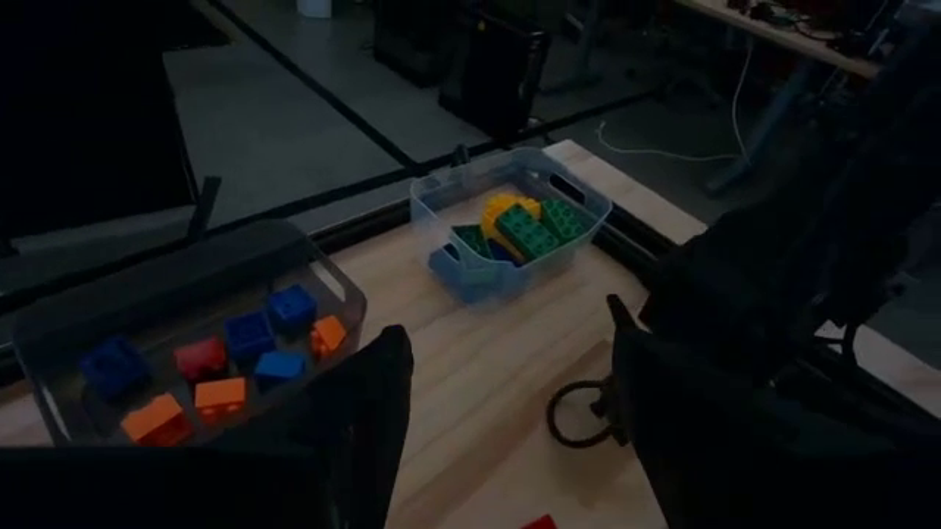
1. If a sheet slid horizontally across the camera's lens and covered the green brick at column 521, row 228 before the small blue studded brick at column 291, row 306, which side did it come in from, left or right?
right
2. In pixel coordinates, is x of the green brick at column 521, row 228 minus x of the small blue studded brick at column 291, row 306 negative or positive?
positive
